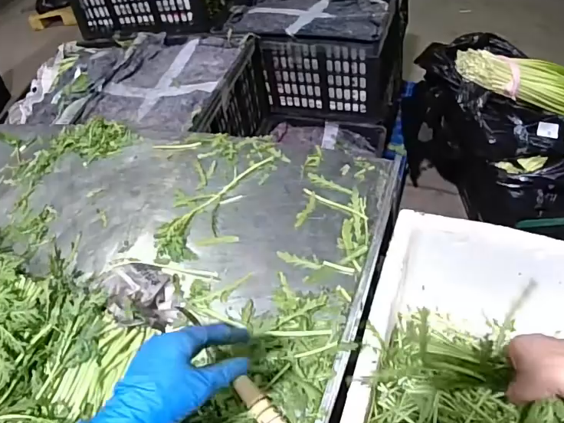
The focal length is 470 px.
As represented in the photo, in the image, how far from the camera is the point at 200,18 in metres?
1.306

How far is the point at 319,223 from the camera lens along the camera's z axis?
68.6 centimetres

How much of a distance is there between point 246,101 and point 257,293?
75.2 cm

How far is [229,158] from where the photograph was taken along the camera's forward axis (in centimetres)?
79.6

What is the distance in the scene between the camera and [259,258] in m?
0.661

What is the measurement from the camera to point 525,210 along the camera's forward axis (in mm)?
1174

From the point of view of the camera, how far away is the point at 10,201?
0.833 m

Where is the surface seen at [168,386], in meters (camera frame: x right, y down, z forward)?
(-0.084, 0.125, 0.319)

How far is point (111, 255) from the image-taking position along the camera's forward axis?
2.292 ft

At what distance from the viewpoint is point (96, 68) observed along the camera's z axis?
1258 mm

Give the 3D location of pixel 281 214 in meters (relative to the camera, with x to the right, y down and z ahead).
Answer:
(-0.001, 0.004, 0.712)

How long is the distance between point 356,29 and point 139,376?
113.5 centimetres

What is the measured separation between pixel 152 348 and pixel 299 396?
0.237 meters

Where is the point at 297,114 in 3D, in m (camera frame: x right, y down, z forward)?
(0.045, -0.297, 1.408)

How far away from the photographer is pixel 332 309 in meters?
0.591
